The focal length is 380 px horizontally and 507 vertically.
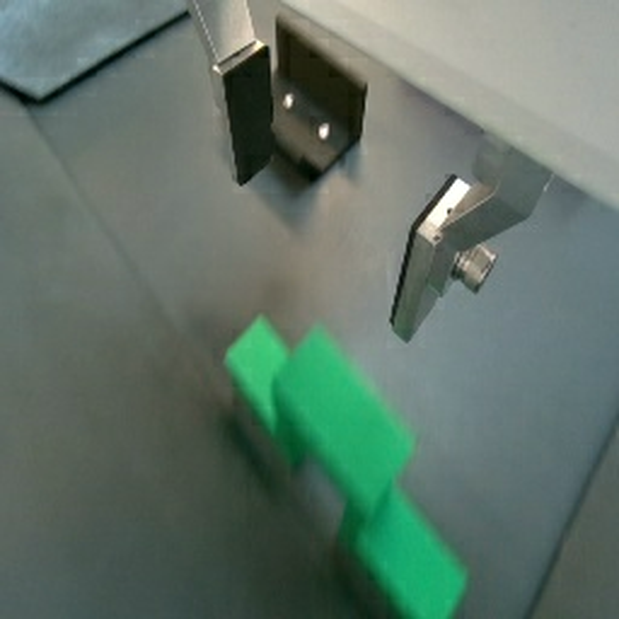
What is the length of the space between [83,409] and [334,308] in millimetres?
183

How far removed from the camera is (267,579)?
0.629 ft

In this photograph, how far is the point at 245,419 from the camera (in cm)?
27.0

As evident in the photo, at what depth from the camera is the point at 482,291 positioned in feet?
1.015

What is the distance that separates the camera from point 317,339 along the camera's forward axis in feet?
0.593

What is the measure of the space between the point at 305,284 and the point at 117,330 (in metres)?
0.144

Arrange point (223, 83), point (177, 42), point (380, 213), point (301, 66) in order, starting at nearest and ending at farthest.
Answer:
point (223, 83) < point (380, 213) < point (301, 66) < point (177, 42)

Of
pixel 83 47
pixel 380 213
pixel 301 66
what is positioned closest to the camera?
pixel 380 213

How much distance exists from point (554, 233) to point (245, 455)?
0.302m

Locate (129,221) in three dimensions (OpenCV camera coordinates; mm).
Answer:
(-160, -61, 346)

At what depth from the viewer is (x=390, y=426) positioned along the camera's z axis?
16.4 centimetres

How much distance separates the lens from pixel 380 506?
20.2 centimetres

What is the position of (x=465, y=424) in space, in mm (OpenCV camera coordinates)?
(115, 61, 266)

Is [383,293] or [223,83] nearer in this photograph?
[223,83]

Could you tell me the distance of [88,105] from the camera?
0.413 meters

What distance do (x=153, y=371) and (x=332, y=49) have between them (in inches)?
14.01

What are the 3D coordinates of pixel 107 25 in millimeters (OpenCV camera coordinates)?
(-226, -247, 433)

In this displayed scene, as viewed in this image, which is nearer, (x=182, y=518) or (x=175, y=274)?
(x=182, y=518)

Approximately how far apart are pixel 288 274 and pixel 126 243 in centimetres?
14.8

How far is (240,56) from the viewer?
0.146m

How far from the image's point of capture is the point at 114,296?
0.906 ft

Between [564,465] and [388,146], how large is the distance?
0.256 meters
